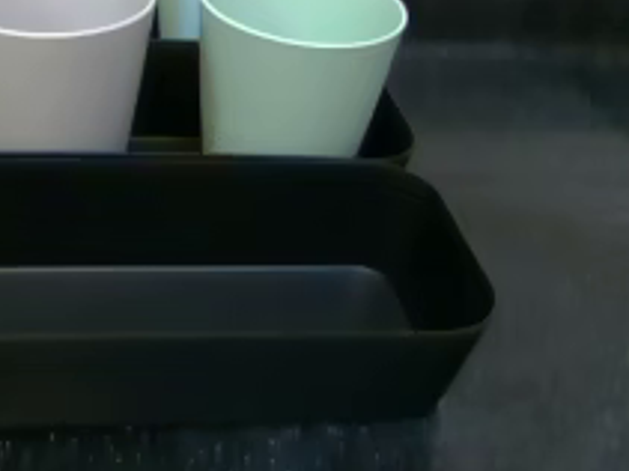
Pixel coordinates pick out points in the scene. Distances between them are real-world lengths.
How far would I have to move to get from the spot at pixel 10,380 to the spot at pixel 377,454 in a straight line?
Approximately 0.115 m.
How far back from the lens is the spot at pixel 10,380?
Approximately 0.274 m.
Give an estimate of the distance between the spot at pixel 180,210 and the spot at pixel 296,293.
Approximately 0.053 m.
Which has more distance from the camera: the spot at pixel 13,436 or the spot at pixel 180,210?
The spot at pixel 180,210.
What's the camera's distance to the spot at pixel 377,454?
Approximately 0.309 m.
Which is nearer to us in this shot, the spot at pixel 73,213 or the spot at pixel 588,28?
The spot at pixel 73,213.
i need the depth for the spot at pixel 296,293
Approximately 0.360 m.
